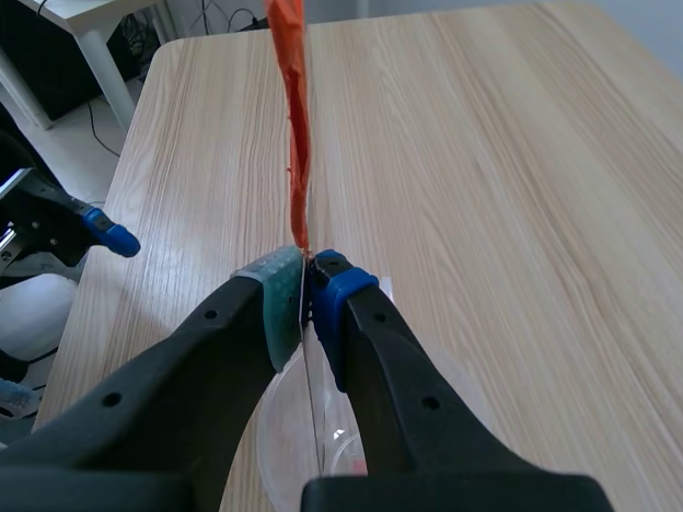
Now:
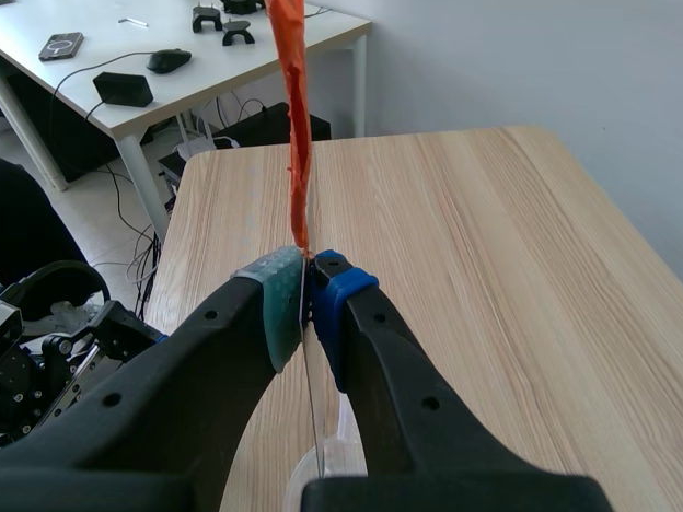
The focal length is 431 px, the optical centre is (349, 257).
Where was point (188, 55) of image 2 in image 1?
out of view
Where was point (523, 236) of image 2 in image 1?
[568, 116]
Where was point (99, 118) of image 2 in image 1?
[52, 9]
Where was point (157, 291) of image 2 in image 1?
[116, 188]
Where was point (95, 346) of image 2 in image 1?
[11, 231]
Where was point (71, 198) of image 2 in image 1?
[56, 137]
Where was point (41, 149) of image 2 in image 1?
[16, 81]
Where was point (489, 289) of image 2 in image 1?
[529, 174]
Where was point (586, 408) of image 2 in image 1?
[664, 309]
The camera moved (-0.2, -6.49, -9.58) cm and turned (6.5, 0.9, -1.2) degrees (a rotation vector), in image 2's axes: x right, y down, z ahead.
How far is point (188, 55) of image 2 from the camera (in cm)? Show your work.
In image 1: out of view, so can't triangulate
Estimated depth: about 99.1 cm
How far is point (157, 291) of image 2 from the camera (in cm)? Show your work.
In image 1: (116, 188)
Lens distortion: small
With the camera's turn undone = (116, 188) rotated by (-6.5, -0.9, 1.2) degrees = (111, 232)
Parallax in y = 232 - 291 = -59 px
Pixels from centre = 232 - 257 = -25 px
Depth = (focal length * move down - pixels from centre * move ahead) / parallax = (431 * (-6.49) - (-25) * (-9.58)) / (-59) = (-2797.19 - 239.5) / (-59) = -3036.69 / (-59) = 51.5 cm
